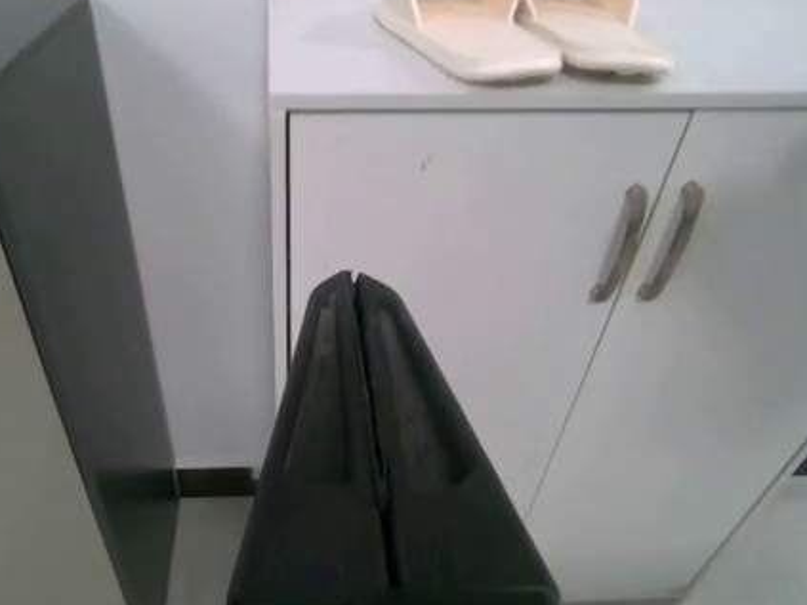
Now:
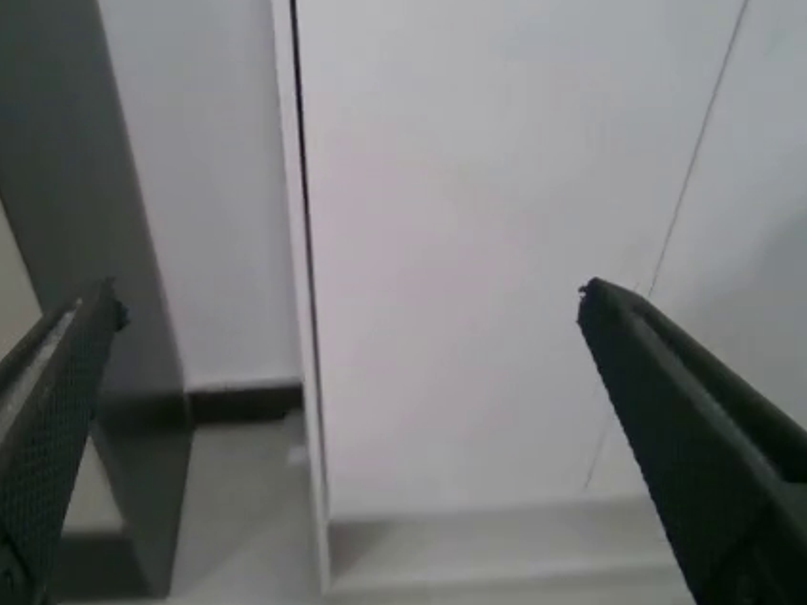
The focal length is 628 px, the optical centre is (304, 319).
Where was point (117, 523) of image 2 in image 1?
out of view
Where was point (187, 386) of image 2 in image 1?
[177, 463]
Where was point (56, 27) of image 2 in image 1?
[102, 238]
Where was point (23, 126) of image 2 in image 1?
[85, 349]
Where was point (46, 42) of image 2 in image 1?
[97, 260]
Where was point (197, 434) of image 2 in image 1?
[182, 505]
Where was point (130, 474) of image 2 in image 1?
[140, 571]
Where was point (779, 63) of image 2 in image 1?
[646, 352]
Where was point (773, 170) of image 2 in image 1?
[642, 408]
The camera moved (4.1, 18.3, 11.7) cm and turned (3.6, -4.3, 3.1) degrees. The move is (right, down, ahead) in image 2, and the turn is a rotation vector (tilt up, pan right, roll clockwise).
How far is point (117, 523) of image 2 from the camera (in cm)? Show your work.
Match in image 1: out of view, so can't triangulate
Estimated depth ≈ 53.1 cm
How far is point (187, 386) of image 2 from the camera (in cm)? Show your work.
Match in image 1: (177, 463)
Lens distortion: small
With the camera's turn undone = (177, 463) rotated by (-3.6, 4.3, -3.1) degrees = (233, 509)
Parallax in y = 509 − 386 = 123 px
Pixels from centre = 509 − 319 = 190 px
Depth = (focal length × move down − pixels from centre × move ahead) / parallax = (628 × 18.3 − 190 × 11.7) / 123 = (11492.4 − 2223) / 123 = 9269.4 / 123 = 75.4 cm
